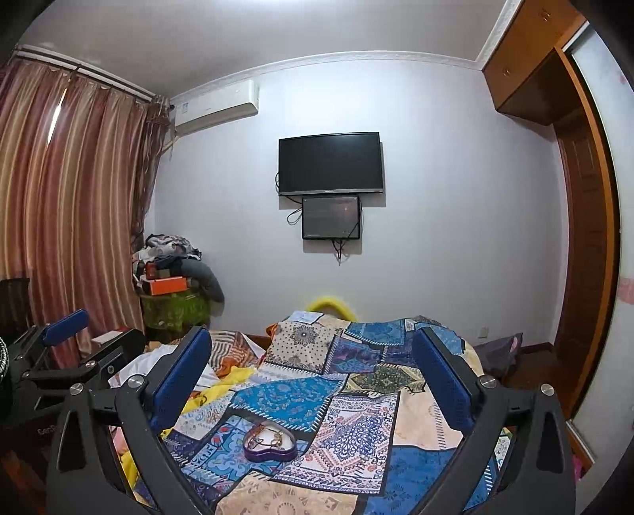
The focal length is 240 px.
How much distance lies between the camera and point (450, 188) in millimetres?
1466

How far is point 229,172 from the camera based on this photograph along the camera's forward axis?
1843 millimetres

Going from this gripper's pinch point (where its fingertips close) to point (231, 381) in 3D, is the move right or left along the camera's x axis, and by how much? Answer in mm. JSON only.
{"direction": "left", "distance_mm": 249}

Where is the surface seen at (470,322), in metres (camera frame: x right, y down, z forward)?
(1.223, 0.455, 1.524)

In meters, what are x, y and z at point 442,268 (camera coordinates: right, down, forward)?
(0.940, 0.043, 1.542)

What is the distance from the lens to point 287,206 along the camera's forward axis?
175.9 cm

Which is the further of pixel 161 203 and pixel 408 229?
pixel 161 203

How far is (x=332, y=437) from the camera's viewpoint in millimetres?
392

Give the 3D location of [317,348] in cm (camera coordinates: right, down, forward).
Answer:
(3.4, 31.4, 85.6)

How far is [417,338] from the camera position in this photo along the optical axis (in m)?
0.115

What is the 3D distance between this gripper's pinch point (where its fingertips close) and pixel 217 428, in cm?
47.5

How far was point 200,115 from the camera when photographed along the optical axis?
1.711 meters

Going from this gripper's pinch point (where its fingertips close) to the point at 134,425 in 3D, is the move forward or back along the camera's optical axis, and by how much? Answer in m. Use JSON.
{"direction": "back", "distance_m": 0.083}

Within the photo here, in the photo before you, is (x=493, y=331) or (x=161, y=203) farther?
(x=161, y=203)

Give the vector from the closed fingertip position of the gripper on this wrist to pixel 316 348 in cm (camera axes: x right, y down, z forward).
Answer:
(2.9, 27.7, 72.9)

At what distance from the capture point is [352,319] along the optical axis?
5.617ft

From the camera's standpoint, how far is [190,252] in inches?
70.23

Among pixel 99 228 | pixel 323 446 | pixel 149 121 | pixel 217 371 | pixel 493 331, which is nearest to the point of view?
pixel 323 446

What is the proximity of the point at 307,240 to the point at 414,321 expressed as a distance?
98.9cm

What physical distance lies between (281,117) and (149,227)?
1590 mm

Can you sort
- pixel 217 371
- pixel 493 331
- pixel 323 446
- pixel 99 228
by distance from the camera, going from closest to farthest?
pixel 323 446, pixel 217 371, pixel 99 228, pixel 493 331

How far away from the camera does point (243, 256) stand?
1.877m

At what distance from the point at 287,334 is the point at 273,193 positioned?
1.184 metres

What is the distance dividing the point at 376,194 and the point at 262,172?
86.5 cm

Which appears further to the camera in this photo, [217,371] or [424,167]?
[424,167]

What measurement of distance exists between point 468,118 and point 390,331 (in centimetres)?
170.5

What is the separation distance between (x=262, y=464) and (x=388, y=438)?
0.771ft
